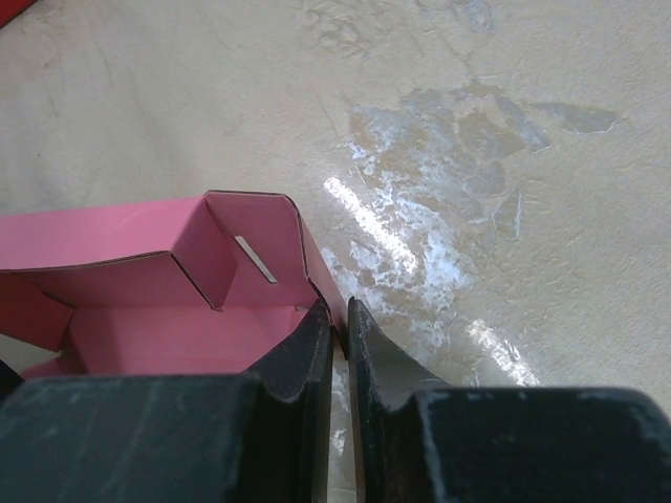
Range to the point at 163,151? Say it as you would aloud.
twenty-three centimetres
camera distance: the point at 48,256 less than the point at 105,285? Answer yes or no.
yes
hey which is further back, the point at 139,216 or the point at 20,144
the point at 20,144
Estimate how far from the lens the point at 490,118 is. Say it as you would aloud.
nineteen centimetres
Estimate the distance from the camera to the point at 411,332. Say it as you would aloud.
seventeen centimetres
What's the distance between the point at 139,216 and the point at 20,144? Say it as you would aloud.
twenty-one centimetres
